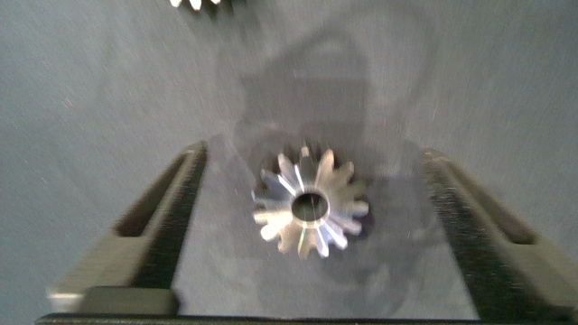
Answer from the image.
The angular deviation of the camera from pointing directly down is 14 deg.
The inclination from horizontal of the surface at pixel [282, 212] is 15 deg.
